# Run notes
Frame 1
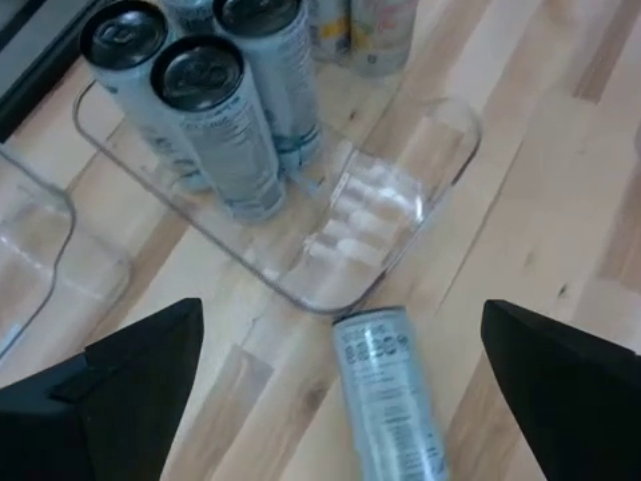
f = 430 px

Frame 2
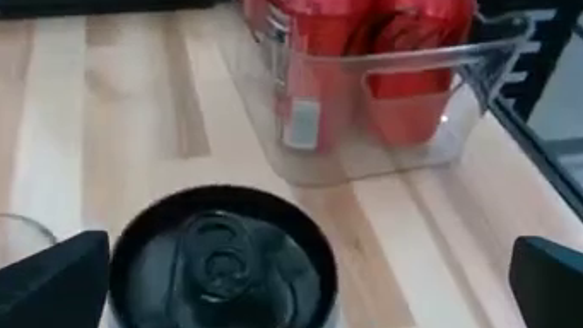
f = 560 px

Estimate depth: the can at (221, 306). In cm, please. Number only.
12.5
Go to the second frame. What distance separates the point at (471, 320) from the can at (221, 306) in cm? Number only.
22.6
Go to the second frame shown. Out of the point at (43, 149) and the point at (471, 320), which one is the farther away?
point at (43, 149)
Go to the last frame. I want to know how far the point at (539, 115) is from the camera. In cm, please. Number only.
189.4
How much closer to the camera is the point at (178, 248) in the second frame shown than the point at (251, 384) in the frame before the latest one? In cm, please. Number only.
20.1
